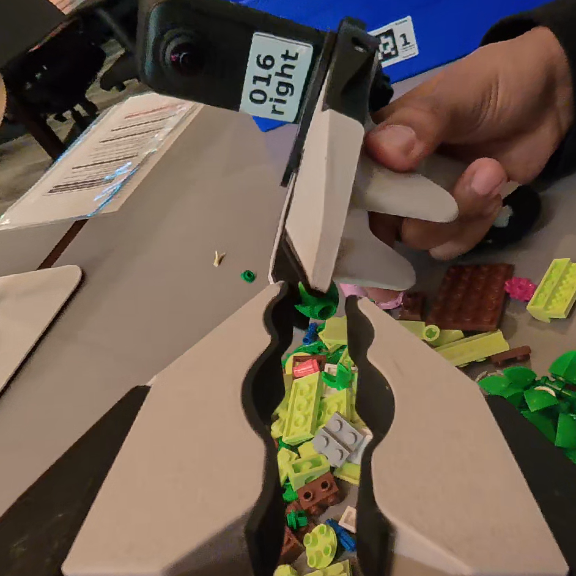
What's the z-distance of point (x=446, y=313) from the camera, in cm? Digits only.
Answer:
22.5
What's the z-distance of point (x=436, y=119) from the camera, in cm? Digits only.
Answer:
19.6
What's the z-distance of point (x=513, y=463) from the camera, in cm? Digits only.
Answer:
7.4
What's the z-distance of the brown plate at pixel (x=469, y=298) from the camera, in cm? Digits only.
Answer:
22.9
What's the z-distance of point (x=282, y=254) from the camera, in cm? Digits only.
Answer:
17.4
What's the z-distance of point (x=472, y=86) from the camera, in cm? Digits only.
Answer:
21.5
